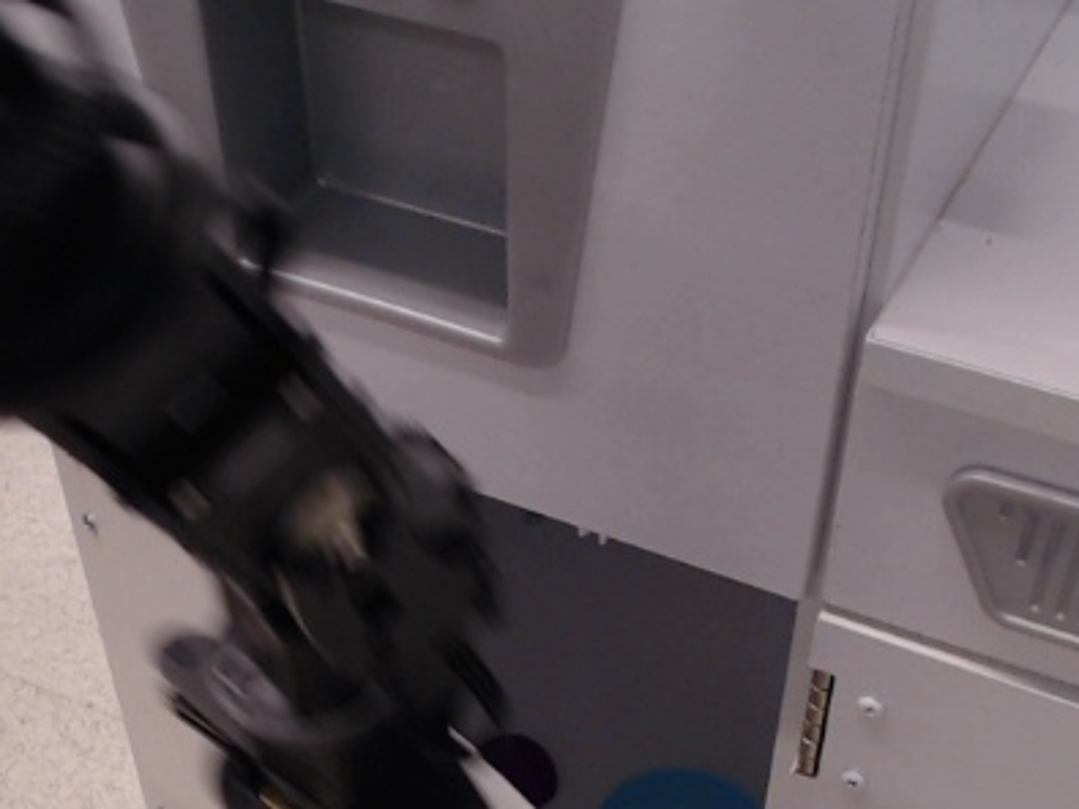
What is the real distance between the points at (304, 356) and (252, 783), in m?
0.169
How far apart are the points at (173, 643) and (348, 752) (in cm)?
7.1
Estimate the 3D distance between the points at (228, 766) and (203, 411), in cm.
15.5
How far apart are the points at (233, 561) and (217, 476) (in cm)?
2.3
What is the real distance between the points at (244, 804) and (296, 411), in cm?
16.5
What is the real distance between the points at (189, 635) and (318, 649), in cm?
9.3
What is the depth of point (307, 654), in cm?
30.4
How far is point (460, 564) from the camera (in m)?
0.313
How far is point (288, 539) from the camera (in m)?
0.268
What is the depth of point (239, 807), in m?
0.398
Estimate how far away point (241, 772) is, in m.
0.388
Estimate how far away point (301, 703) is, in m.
0.320
